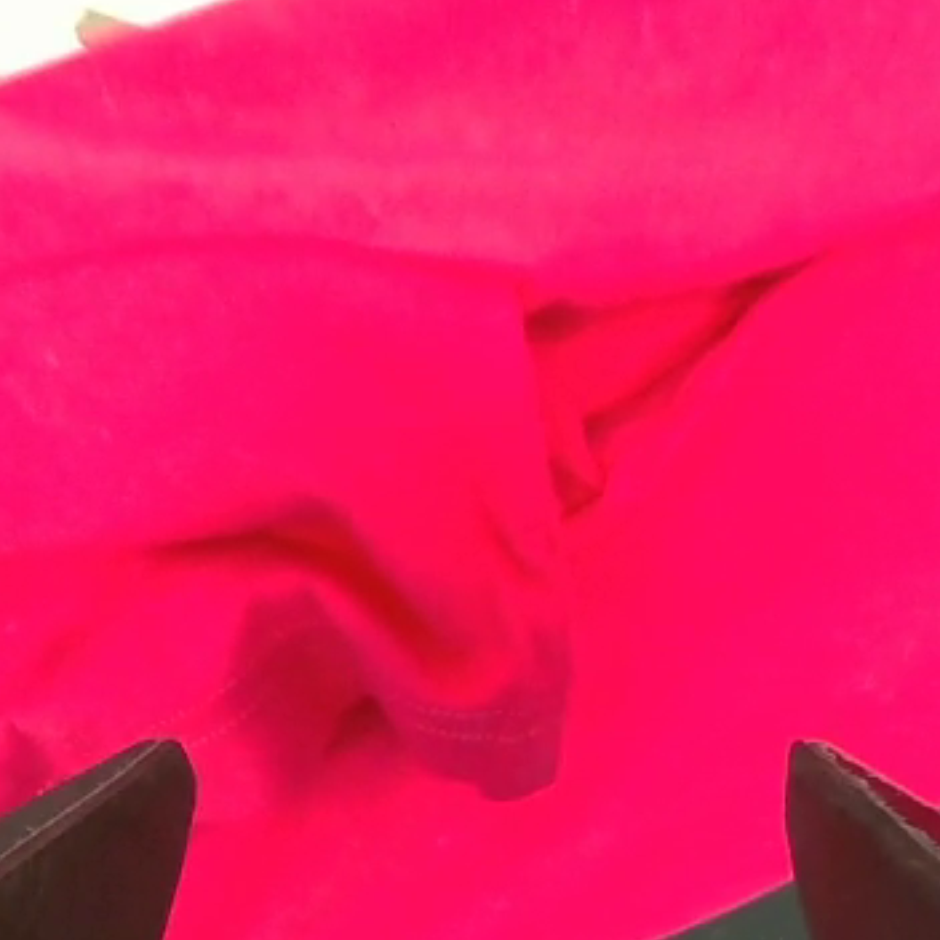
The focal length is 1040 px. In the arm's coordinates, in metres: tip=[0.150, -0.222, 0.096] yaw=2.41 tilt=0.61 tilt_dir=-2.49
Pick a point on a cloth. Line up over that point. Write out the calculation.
Cloth: at (436, 380)
Spot straight below the gripper: (464, 673)
Error right in the picture ≈ -0.003 m
Error up in the picture ≈ 0.051 m
Picture right, in the arm's axes = (cos(yaw), sin(yaw)) = (cos(2.41), sin(2.41)) = (-0.744, 0.668)
Picture up, in the arm's axes = (-sin(yaw), cos(yaw)) = (-0.668, -0.744)
Move = error right * picture right + error up * picture up = -0.003 * (-0.744, 0.668) + 0.051 * (-0.668, -0.744) = (-0.032, -0.040) m
Target = tip + move = (0.150, -0.222) + (-0.032, -0.040) = (0.118, -0.262) m
Length of the move = sqrt((-0.032)^2 + (-0.040)^2) = 0.051 m
Lined up already (within 0.02 m)? 0.051 >= 0.02, so no
